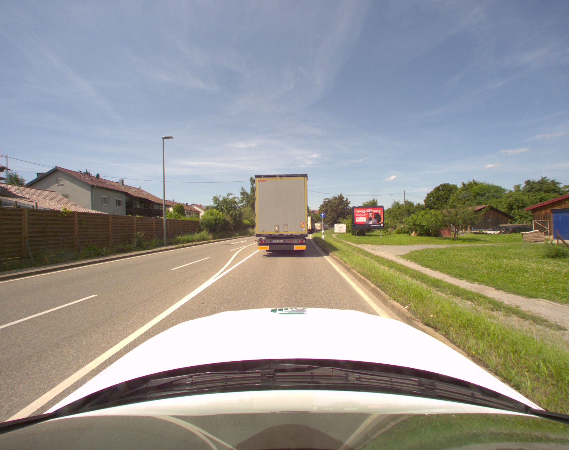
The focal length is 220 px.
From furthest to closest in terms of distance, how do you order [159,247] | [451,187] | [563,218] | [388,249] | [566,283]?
[451,187] > [563,218] > [388,249] > [159,247] > [566,283]

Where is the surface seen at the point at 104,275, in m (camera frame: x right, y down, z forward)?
(-5.68, 1.58, 7.03)

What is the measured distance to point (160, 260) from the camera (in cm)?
1019

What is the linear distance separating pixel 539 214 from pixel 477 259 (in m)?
25.0

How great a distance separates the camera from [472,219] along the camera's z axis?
895 inches

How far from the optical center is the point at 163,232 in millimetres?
16351

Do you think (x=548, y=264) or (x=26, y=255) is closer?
(x=26, y=255)

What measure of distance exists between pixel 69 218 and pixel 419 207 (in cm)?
7776

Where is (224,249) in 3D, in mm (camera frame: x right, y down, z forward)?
(-3882, 1596, 14467)

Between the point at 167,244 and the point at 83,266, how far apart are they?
26.7 ft

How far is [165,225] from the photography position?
16689 mm

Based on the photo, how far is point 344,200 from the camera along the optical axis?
5158 cm

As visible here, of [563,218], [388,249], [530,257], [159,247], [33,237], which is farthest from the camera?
[563,218]

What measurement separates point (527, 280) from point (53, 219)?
17233 millimetres

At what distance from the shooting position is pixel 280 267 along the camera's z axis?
7.98 m

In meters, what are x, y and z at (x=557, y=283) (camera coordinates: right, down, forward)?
(7.71, 1.64, 6.25)

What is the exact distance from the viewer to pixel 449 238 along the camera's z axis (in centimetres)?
2457

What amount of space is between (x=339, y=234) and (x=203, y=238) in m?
24.9

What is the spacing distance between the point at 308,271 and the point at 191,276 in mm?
3687

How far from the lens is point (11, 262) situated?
7594 mm

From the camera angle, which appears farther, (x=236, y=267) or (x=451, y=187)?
(x=451, y=187)

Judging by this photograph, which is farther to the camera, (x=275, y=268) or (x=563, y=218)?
(x=563, y=218)

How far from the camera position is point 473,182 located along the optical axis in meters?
52.1
